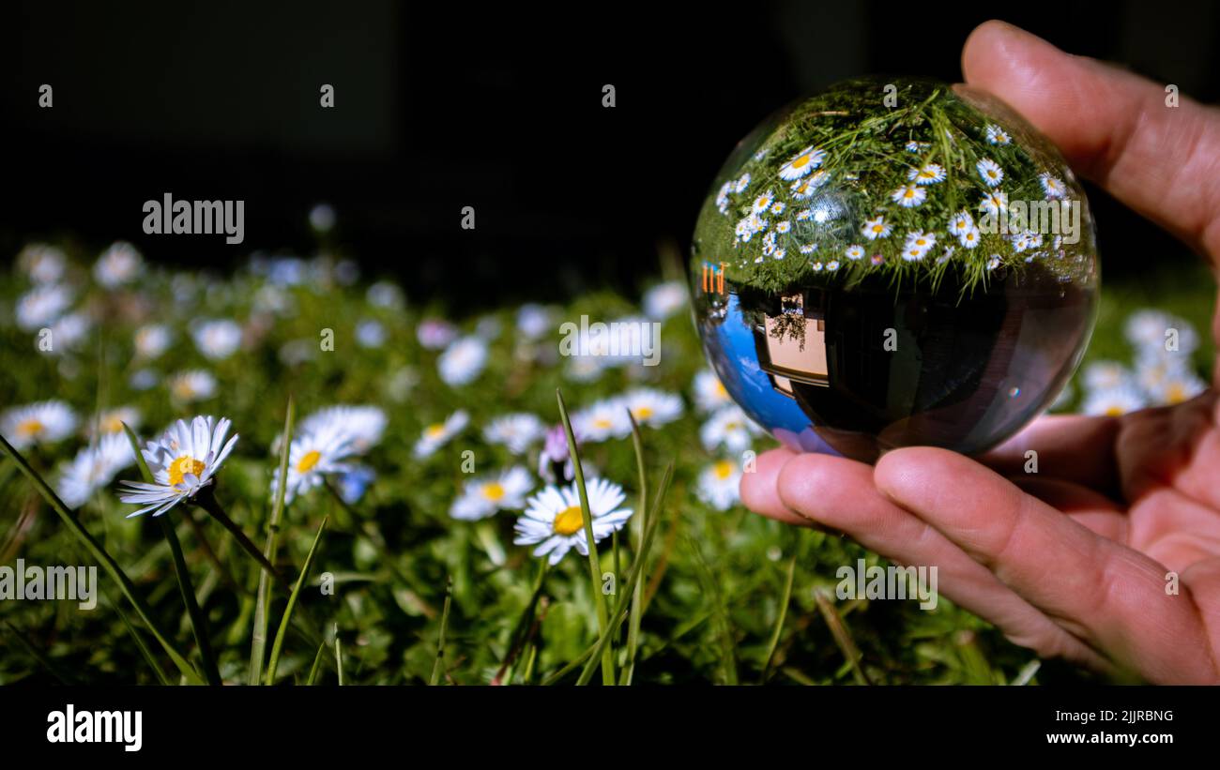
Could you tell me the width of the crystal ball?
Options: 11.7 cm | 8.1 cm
8.1 cm
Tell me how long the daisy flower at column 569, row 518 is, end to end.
2.6 cm
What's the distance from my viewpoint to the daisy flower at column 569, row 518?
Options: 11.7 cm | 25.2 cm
25.2 cm
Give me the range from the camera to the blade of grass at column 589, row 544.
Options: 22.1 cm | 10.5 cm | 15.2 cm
22.1 cm
